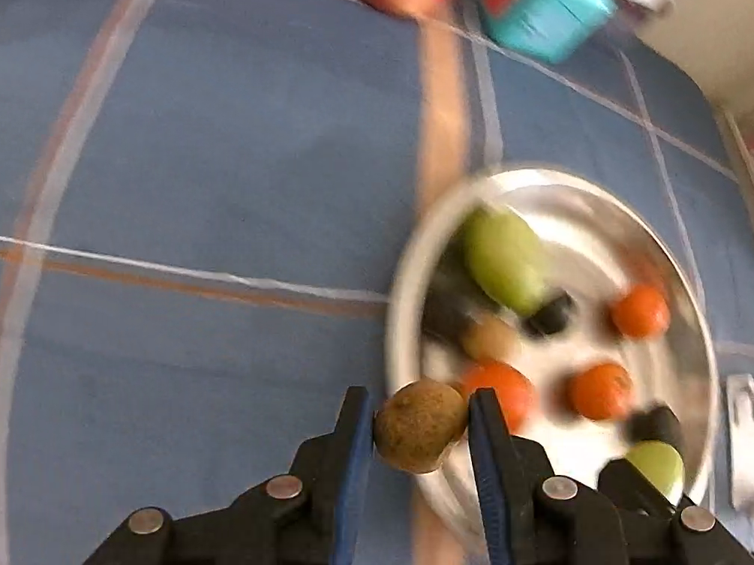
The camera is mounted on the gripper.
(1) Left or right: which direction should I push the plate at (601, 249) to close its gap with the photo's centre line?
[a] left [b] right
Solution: a
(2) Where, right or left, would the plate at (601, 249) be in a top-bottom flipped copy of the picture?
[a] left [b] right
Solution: b
